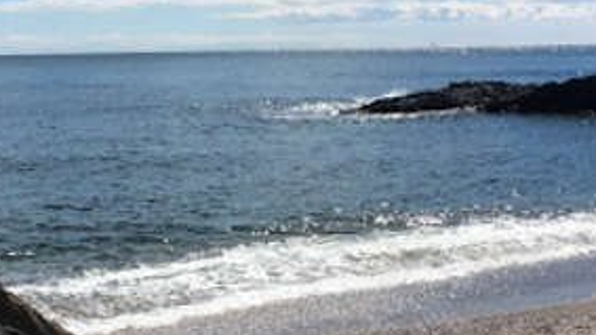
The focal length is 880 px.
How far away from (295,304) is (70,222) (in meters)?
7.95

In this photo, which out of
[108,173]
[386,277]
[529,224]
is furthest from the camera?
[108,173]

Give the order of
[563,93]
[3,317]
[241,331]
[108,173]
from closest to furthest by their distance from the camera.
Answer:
1. [3,317]
2. [241,331]
3. [108,173]
4. [563,93]

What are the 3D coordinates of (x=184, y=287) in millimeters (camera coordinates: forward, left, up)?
(12798, 1682, -1768)

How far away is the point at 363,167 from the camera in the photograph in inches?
1088

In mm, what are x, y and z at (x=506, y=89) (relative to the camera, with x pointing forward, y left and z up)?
(56344, -12974, 4887)

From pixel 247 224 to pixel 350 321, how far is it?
23.1 ft

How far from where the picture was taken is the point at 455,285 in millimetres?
12881

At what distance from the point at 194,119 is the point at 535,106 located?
19.5m

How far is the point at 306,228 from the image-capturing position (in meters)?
17.6

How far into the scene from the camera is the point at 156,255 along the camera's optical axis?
15120 millimetres

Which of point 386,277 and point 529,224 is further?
point 529,224

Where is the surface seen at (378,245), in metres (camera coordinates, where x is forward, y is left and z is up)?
(15.61, -1.39, -1.37)

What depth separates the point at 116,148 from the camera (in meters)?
34.2

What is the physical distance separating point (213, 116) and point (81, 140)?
566 inches

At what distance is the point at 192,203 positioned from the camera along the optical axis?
20.7 meters

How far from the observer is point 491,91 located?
5601 centimetres

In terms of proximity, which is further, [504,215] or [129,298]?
[504,215]

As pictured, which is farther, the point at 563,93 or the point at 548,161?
the point at 563,93

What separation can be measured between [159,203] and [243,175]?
5344mm

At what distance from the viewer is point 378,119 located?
48.4 meters

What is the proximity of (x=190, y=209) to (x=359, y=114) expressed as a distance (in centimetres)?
3265

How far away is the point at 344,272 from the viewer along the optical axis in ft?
45.0
